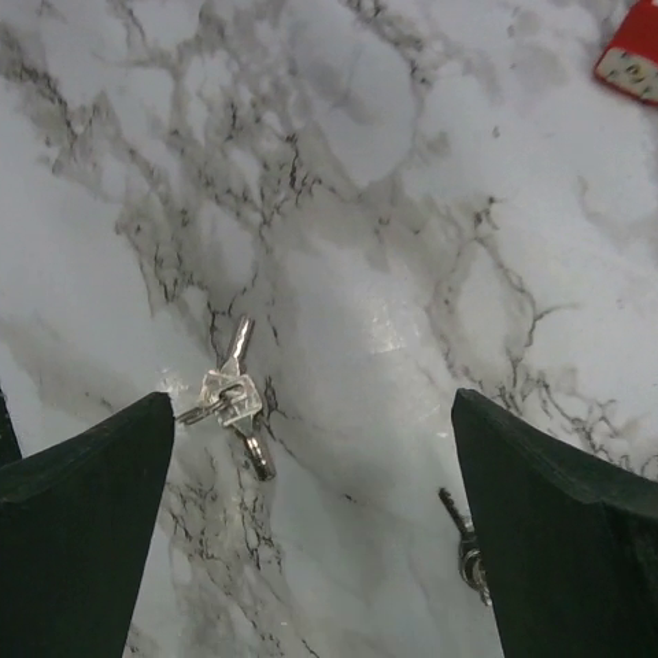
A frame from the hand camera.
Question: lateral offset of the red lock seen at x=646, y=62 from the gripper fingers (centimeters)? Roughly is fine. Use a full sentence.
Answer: I need to move sideways to line up with the red lock seen at x=646, y=62, and the move is 13 cm to the right.

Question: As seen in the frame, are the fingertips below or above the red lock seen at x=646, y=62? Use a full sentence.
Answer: The fingertips appear below the red lock seen at x=646, y=62 in the frame.

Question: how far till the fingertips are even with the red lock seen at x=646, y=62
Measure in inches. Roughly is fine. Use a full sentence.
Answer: The fingertips would come level with the red lock seen at x=646, y=62 after a forward move of 6 in.

